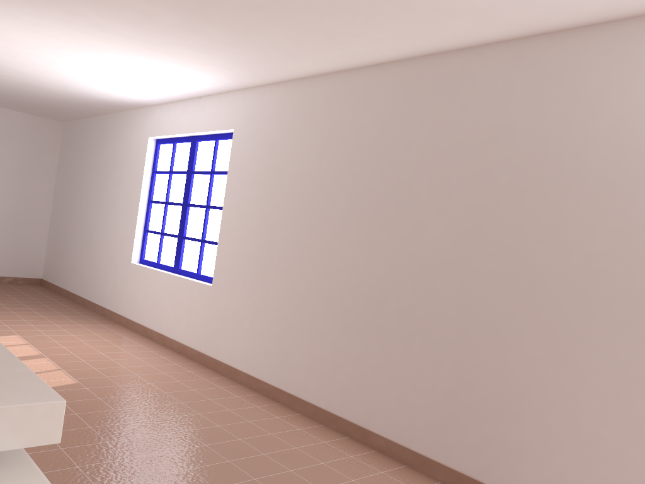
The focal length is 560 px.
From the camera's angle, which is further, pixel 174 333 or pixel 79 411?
pixel 174 333

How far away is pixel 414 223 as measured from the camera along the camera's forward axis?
3466mm

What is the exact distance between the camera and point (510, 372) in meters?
2.91

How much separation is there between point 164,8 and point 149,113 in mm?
3178

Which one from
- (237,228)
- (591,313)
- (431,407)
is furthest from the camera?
(237,228)

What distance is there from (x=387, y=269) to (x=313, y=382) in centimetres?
103

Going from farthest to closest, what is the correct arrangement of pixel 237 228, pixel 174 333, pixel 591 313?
pixel 174 333 → pixel 237 228 → pixel 591 313

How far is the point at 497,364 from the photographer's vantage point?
297cm

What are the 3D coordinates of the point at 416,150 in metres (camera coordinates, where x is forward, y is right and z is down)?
(3.51, 0.59, -0.57)

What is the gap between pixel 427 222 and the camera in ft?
11.1

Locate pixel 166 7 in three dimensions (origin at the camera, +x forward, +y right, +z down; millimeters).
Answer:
(3324, -928, -1396)

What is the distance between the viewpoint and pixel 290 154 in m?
4.42

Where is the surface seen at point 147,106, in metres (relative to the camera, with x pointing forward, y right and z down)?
(6.36, -1.99, -1.55)

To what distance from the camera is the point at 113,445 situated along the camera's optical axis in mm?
3008

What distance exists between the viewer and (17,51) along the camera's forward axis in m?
4.81

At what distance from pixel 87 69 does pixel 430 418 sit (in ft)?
13.8

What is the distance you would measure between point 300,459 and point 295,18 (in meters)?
2.53

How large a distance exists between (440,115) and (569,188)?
0.95 meters

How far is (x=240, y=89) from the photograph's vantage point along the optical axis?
5014 mm

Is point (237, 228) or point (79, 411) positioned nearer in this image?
point (79, 411)

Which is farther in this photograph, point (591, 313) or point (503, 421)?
point (503, 421)

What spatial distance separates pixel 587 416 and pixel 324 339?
5.94ft

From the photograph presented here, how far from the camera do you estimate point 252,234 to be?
15.4 ft
